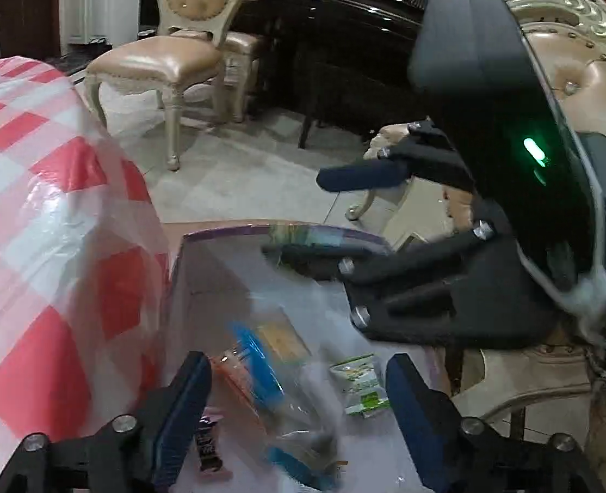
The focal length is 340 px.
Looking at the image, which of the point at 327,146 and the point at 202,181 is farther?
the point at 327,146

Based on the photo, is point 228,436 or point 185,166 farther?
point 185,166

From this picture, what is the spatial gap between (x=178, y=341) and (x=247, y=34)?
5.682ft

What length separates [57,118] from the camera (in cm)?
22.6

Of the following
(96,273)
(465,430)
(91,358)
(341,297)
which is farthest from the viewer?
(341,297)

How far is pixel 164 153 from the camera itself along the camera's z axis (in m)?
1.426

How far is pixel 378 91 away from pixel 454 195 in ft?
4.144

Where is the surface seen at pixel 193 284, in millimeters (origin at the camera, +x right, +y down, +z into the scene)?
(-135, 46, 399)

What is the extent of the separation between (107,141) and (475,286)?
305mm

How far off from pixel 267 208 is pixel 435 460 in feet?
4.175

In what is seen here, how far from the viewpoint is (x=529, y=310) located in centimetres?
9.5

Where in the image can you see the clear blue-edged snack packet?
[297, 418]

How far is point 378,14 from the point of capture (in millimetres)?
1277

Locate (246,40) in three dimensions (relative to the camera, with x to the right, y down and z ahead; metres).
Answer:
(-0.279, -1.044, 1.454)

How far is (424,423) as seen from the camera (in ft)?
0.250

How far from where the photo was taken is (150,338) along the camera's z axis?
240mm

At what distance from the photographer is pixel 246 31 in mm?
1533

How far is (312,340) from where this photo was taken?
413 millimetres
